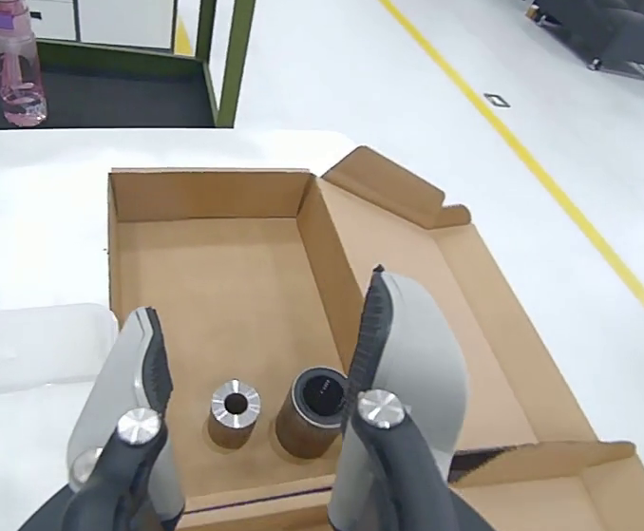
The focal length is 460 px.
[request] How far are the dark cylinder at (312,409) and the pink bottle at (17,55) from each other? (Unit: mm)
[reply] 787 millimeters
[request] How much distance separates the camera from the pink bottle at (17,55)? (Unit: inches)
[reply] 29.0 inches
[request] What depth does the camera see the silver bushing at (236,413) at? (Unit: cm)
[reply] 34.9 centimeters
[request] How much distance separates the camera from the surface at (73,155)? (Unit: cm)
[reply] 53.1 centimeters
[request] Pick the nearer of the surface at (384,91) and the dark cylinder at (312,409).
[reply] the dark cylinder at (312,409)
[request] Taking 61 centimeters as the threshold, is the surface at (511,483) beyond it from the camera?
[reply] no
